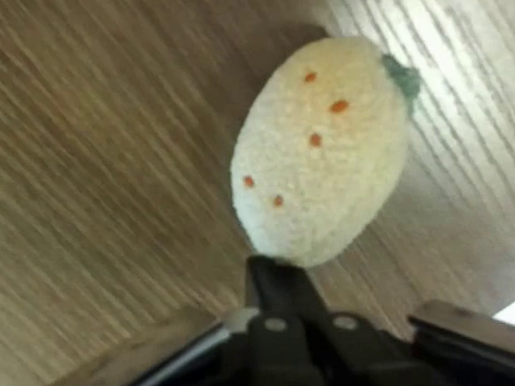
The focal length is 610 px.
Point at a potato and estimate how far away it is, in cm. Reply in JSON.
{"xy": [324, 151], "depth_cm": 14.0}
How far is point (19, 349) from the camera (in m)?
0.19
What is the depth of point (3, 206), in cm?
17.3
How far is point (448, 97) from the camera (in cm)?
17.1
